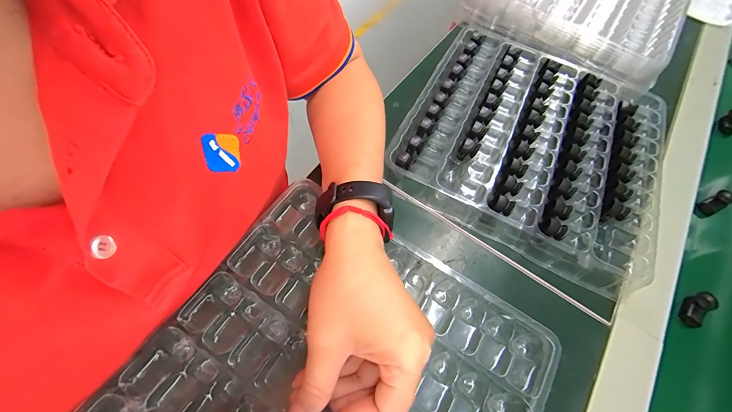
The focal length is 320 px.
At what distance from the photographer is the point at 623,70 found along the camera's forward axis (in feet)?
1.27

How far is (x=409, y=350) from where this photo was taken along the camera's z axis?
0.560ft

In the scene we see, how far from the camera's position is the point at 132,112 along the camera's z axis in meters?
0.13

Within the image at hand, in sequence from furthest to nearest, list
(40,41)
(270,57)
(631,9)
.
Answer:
(631,9), (270,57), (40,41)

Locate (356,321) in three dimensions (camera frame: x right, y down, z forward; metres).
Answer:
(-0.005, 0.063, 0.175)

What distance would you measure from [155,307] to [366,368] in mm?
136

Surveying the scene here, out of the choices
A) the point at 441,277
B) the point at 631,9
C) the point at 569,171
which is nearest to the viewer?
the point at 441,277

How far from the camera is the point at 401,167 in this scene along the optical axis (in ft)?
0.99

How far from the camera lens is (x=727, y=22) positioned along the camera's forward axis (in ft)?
1.63

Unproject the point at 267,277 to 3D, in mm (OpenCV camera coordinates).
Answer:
(-80, 58, 258)

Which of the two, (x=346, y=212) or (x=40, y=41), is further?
(x=346, y=212)

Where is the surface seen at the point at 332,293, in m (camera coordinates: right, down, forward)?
(-0.019, 0.050, 0.184)

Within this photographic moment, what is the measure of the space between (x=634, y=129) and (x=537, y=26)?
0.17 m

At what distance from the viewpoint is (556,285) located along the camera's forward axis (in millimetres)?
288

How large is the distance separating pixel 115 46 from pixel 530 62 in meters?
0.42

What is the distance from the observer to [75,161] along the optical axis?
126 mm

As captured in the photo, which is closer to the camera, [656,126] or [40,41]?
[40,41]

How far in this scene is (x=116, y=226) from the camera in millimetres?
160

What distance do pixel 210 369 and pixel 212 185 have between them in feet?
0.47

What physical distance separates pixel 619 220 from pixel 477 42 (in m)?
0.26

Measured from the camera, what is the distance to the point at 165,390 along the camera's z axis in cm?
21.5

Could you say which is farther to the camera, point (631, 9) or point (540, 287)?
point (631, 9)

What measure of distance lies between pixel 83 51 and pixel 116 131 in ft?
0.10
